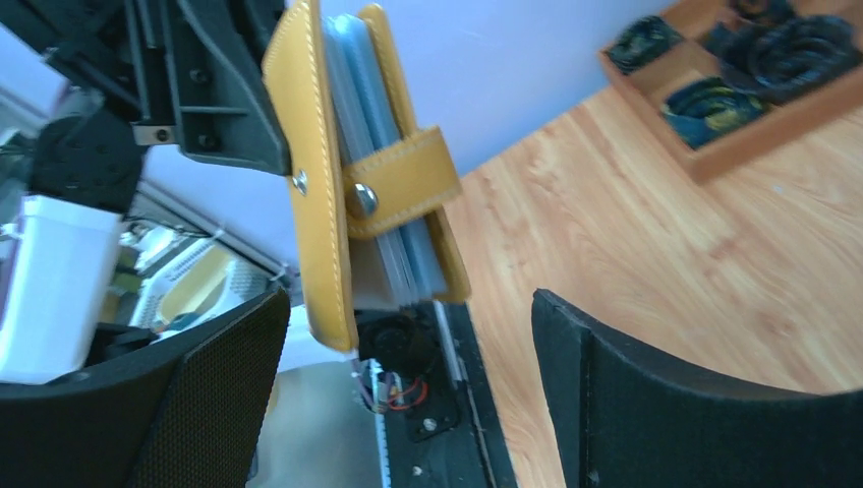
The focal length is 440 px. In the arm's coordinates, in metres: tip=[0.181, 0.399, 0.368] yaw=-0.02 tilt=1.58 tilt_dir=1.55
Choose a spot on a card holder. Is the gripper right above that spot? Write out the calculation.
Card holder: at (408, 173)
Where the gripper would land: (409, 298)
Offset right in the image ≈ 0.023 m
Offset up in the image ≈ 0.013 m
Image right, in the arm's axes = (cos(yaw), sin(yaw)) = (cos(-0.02), sin(-0.02)) = (1.000, -0.020)
Image up, in the arm's axes = (-sin(yaw), cos(yaw)) = (0.020, 1.000)
Move = offset right · image right + offset up · image up = 0.023 · (1.000, -0.020) + 0.013 · (0.020, 1.000) = (0.023, 0.013) m
Target = tip + move = (0.181, 0.399) + (0.023, 0.013) = (0.204, 0.412) m
Distance to move = √(0.023² + 0.013²) = 0.026 m
Lined up (within 0.02 m)? 0.026 ≥ 0.02, so no
